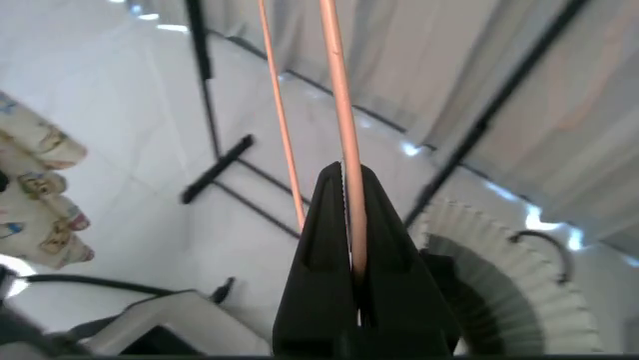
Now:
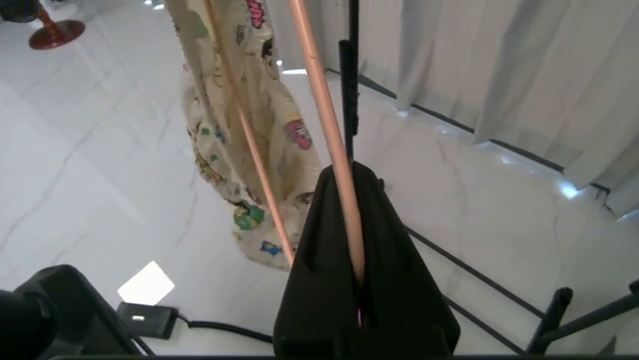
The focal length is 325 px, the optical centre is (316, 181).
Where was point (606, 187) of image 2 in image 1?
[435, 147]
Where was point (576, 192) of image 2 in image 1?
[414, 151]
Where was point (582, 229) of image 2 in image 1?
[415, 179]
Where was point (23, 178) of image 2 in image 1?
out of view
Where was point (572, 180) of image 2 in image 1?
[412, 141]
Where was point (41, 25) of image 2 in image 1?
out of view
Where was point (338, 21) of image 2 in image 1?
out of view
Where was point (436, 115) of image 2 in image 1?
[308, 81]
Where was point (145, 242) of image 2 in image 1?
out of view
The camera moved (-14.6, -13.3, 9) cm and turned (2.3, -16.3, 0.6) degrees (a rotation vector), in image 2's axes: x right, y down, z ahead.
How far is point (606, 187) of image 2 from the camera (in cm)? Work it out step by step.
In image 1: (435, 147)
Lens distortion: too large to triangulate
Depth by eye ≈ 122.0 cm
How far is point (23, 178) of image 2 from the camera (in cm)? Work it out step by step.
In image 1: out of view, so can't triangulate
Depth by eye ≈ 157.9 cm
